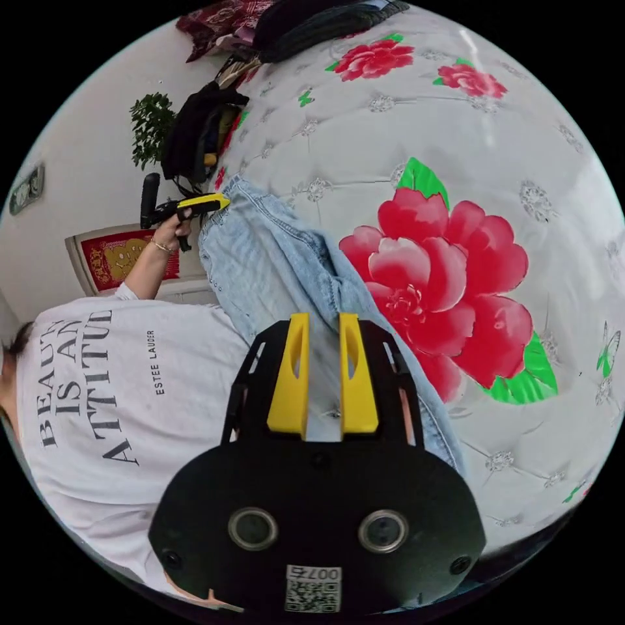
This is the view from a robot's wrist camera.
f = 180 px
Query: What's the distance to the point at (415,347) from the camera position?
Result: 6.9 inches or so.
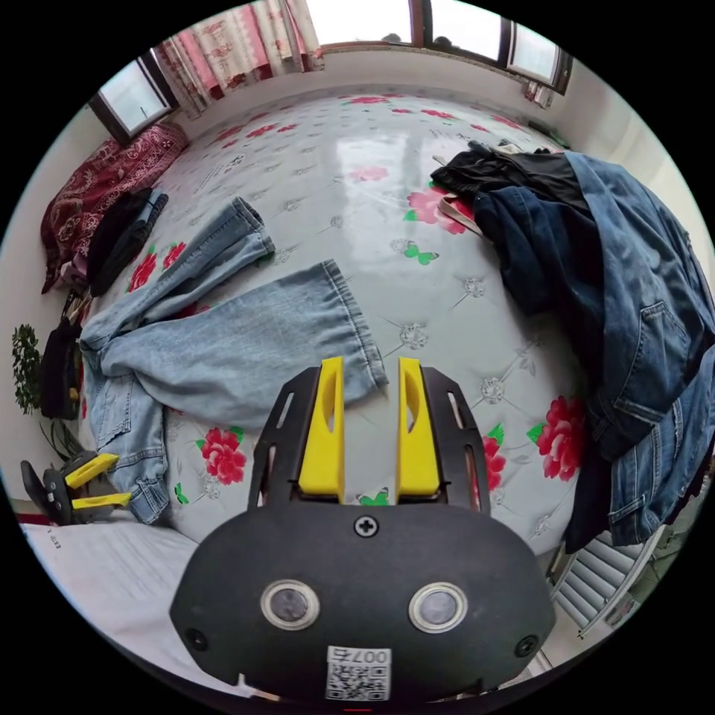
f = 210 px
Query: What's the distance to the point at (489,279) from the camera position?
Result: 11.6 inches or so.
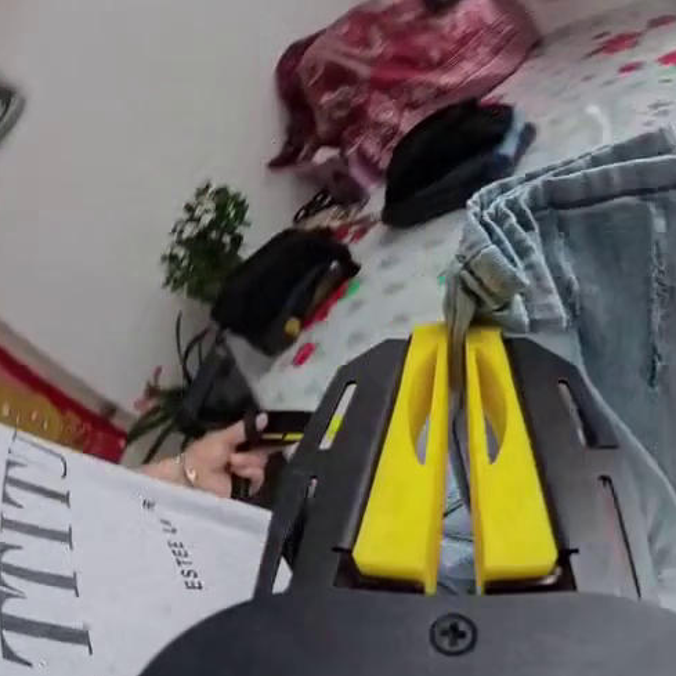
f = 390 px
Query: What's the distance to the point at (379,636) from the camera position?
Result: 1.8 inches or so.
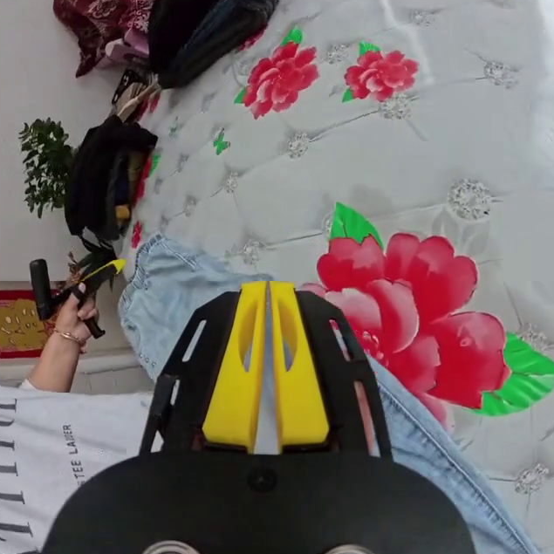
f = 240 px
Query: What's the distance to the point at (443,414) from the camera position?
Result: 7.0 inches or so.
